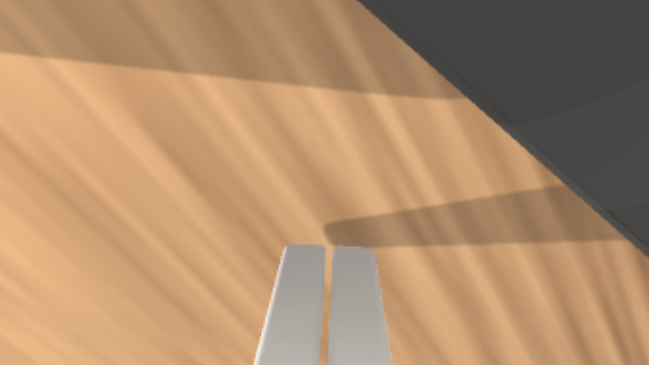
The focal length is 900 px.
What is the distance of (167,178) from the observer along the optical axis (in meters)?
0.109

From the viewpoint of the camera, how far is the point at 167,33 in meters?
0.093

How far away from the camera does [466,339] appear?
0.145m

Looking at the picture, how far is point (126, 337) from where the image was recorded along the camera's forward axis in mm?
133

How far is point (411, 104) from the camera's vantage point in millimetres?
104

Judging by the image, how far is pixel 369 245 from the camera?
12.3 centimetres

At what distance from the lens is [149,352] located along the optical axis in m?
0.136
